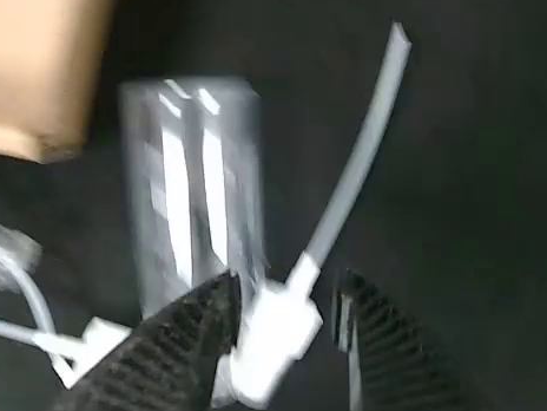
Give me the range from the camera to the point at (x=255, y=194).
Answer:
20.8 cm.
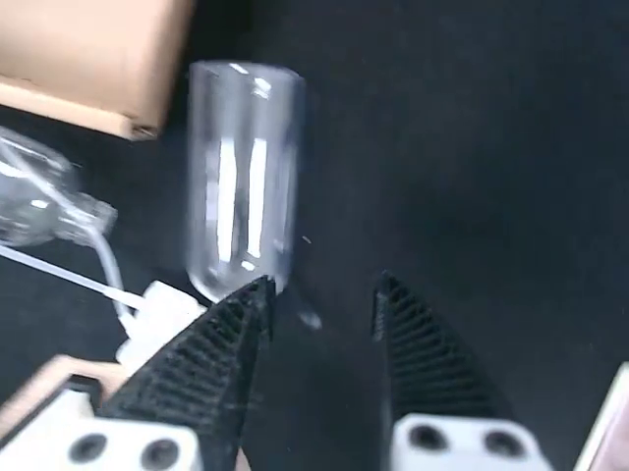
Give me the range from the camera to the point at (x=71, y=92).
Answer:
18.3 cm.
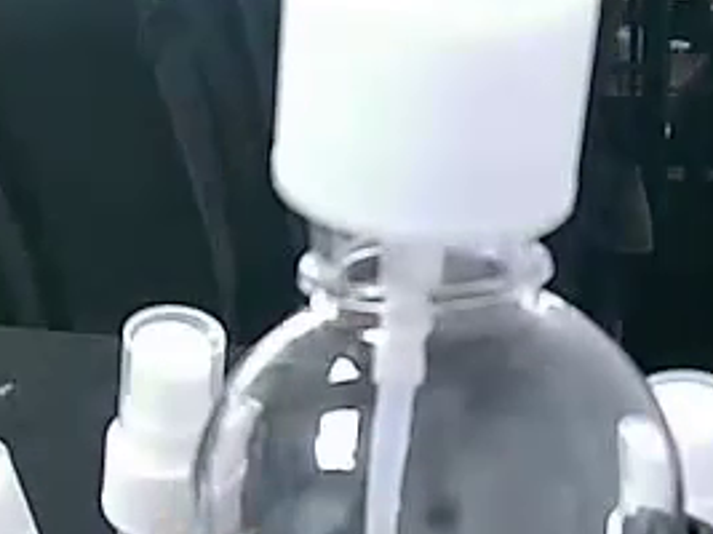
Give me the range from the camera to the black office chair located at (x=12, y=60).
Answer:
83.0 cm.
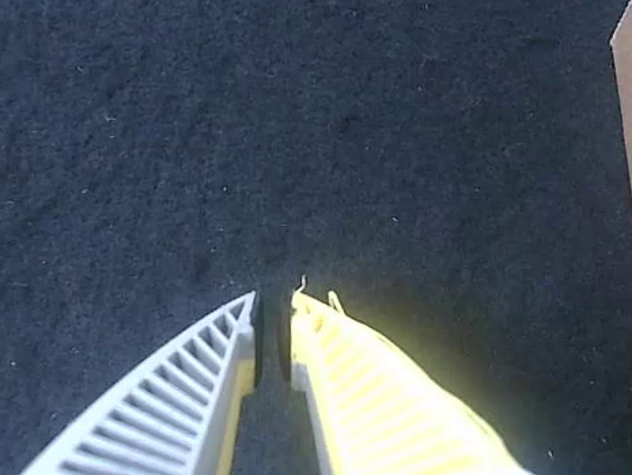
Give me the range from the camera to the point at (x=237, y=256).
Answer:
18.4 cm.
